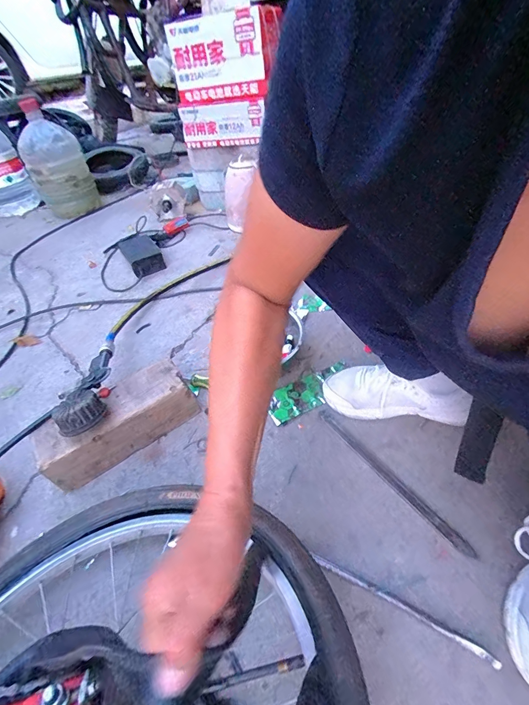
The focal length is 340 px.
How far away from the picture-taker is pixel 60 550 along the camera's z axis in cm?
45.4

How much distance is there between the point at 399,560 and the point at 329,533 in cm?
9.3

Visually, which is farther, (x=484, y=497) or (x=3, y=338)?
(x=3, y=338)

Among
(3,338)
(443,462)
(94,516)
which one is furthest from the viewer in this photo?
(3,338)

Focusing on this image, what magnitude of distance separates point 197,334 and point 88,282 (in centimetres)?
46.1

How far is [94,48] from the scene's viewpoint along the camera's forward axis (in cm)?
190.2

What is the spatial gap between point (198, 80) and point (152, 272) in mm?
658

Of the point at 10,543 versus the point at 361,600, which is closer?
the point at 361,600

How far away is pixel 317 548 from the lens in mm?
475

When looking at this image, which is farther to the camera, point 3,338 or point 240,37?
point 240,37

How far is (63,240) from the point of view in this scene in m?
1.274

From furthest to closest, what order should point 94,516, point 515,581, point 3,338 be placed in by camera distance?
point 3,338
point 94,516
point 515,581

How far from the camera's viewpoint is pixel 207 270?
1.021 m

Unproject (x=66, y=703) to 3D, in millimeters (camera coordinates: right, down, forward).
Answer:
(-154, 273, 274)

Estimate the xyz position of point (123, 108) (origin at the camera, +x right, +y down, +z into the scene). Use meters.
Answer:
(-0.953, -1.646, 2.289)

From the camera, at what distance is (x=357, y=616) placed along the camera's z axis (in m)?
0.423

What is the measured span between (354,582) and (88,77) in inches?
106.27

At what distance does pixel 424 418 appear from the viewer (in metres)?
0.590

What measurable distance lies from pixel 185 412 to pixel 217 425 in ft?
1.113

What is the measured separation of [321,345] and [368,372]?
0.160 meters

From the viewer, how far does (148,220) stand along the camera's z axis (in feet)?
4.146

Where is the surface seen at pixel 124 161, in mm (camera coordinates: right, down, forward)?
(-715, -977, 1741)

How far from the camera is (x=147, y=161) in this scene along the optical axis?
5.876ft
